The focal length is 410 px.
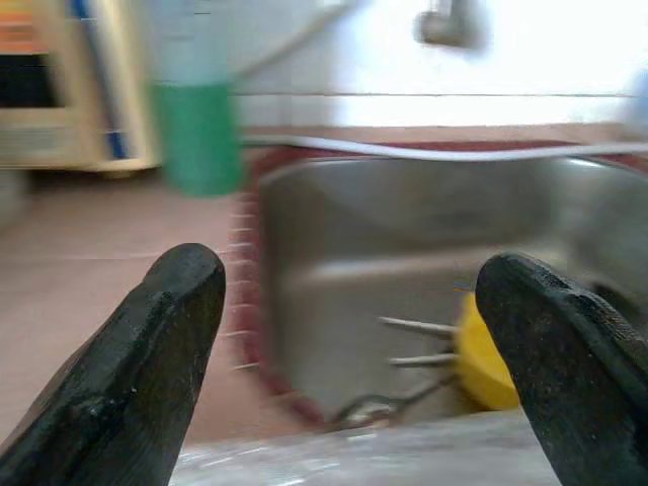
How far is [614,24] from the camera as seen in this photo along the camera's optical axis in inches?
18.38

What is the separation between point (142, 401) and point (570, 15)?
0.572m

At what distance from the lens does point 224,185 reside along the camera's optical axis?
307 mm

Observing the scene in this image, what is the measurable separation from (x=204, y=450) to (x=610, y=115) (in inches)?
24.37

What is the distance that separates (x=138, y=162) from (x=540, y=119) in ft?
1.558

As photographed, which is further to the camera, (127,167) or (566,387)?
(127,167)

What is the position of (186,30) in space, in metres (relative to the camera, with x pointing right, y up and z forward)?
(-0.084, 0.131, 0.247)

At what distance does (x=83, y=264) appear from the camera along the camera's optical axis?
0.228 meters

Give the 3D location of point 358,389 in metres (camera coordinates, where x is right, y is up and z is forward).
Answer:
(0.030, -0.122, 0.342)

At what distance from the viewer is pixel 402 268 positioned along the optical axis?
470mm

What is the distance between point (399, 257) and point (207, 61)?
0.976 ft

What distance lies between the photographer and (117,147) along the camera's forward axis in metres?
0.283

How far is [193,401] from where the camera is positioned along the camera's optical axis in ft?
0.275

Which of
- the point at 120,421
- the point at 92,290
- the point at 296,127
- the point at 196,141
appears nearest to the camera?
the point at 120,421

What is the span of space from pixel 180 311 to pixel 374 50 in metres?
0.435

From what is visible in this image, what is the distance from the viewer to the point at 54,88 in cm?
25.7

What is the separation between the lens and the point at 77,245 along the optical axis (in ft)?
0.805

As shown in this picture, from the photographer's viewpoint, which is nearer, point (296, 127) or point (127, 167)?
point (127, 167)

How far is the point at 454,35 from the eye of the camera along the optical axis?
443 millimetres

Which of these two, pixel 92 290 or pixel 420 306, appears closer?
pixel 92 290

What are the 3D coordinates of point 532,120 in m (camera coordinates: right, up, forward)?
(0.265, 0.157, 0.511)

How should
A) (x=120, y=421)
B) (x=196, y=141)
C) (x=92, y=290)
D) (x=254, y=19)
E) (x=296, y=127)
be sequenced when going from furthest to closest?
(x=296, y=127)
(x=254, y=19)
(x=196, y=141)
(x=92, y=290)
(x=120, y=421)
